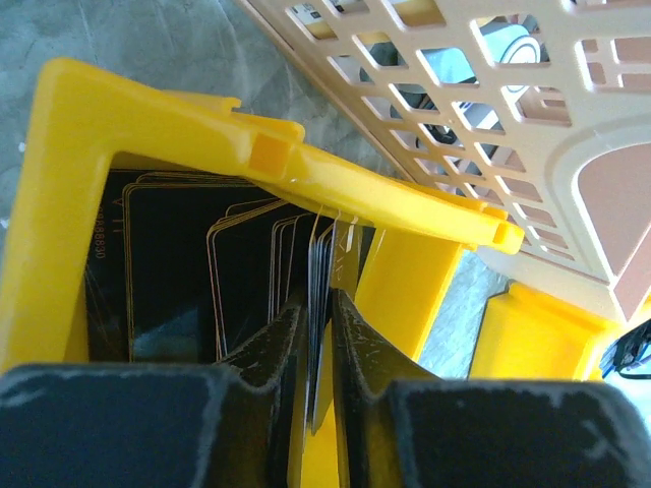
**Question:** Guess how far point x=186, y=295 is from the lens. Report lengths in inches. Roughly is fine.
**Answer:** Roughly 6 inches

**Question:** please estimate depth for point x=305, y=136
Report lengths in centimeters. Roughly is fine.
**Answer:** Roughly 17 centimeters

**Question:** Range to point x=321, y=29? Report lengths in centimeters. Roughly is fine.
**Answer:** Roughly 13 centimeters

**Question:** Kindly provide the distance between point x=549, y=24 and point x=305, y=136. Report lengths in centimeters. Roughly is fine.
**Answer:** Roughly 10 centimeters

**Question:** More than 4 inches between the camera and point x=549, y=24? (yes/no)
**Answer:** No

